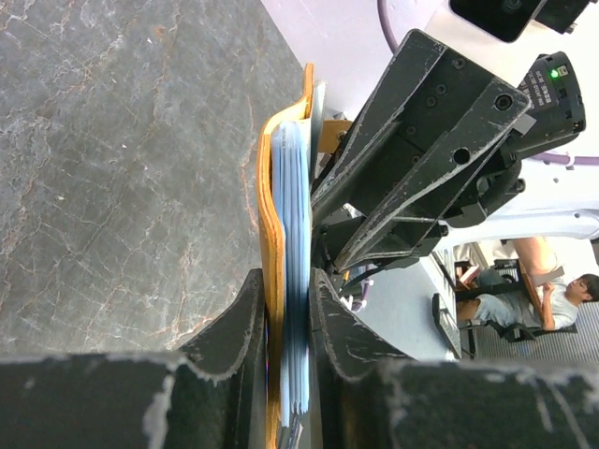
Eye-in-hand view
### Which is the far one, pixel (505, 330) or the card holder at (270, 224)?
pixel (505, 330)

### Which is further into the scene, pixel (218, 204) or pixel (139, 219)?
pixel (218, 204)

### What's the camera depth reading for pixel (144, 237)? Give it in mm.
310 mm

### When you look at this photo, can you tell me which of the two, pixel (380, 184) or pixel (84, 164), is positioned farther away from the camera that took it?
pixel (84, 164)

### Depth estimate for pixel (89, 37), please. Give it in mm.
318 mm

